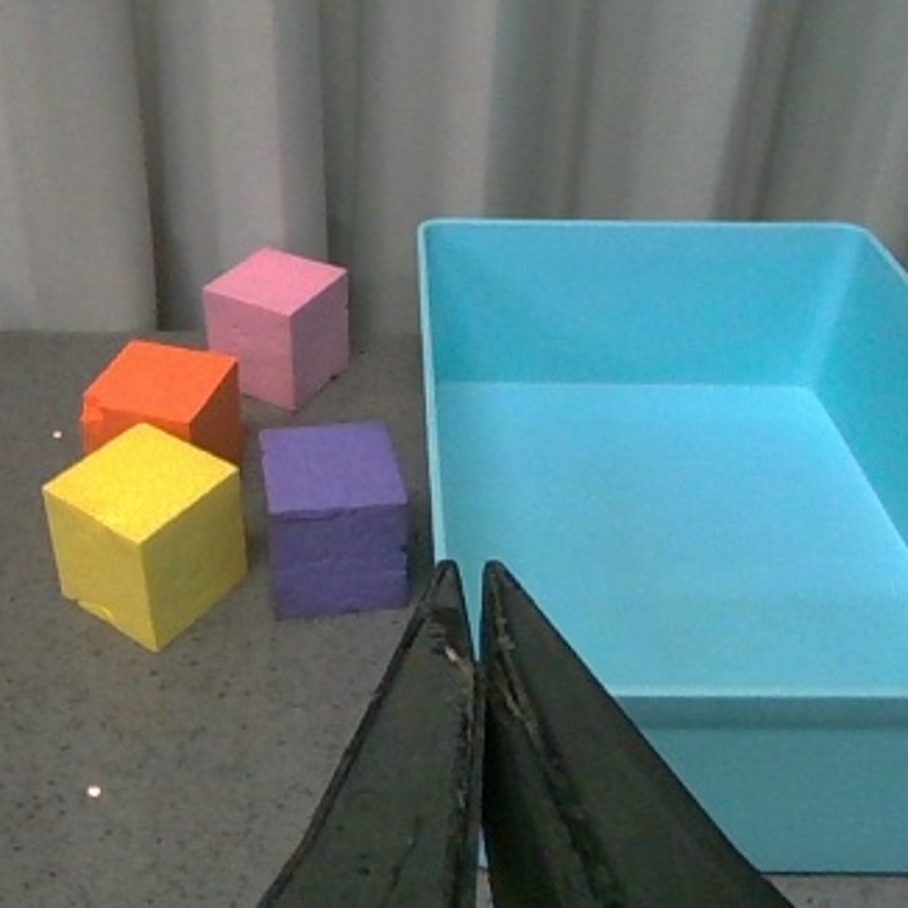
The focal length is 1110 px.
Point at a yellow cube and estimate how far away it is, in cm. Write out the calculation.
Location: (146, 516)
Endpoints: (90, 456), (210, 606)
Apparent size = √((210 − 90)² + (606 − 456)²) = 192 px
True size ≈ 8.4 cm
Distance from the camera = focal length × true size ÷ apparent size = 1110 × 8.4 ÷ 192 = 48.6 cm
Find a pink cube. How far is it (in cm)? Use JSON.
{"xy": [277, 313], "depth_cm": 60.6}
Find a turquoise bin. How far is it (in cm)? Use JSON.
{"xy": [870, 614], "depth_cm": 48.4}
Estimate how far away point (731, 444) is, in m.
0.593
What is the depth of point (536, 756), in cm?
7.5
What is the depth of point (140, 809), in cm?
40.4
